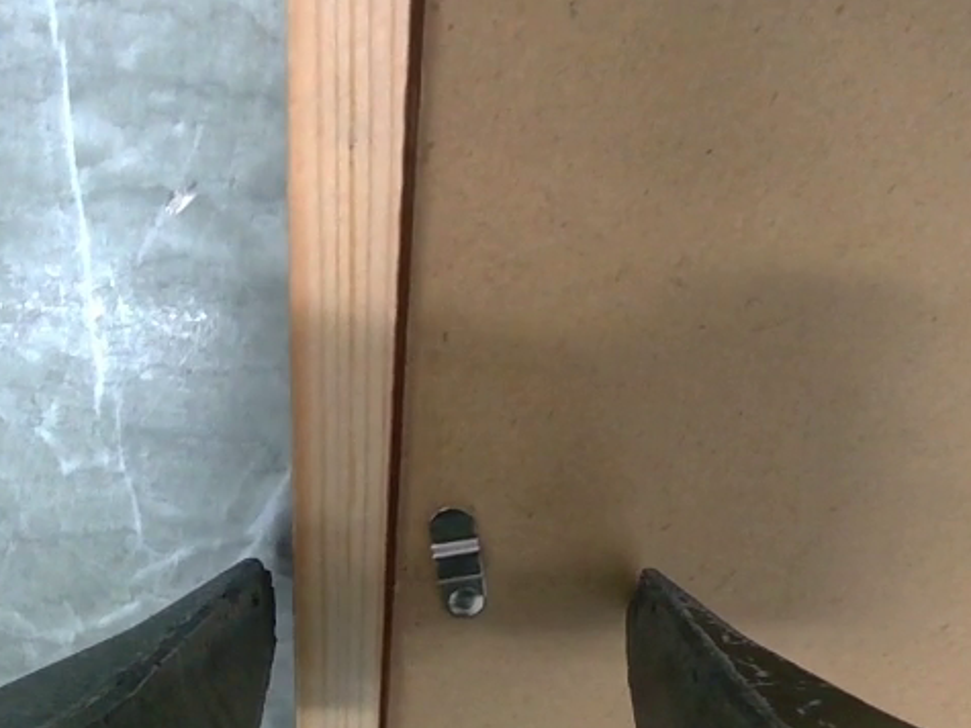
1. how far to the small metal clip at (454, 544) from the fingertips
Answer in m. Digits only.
0.006
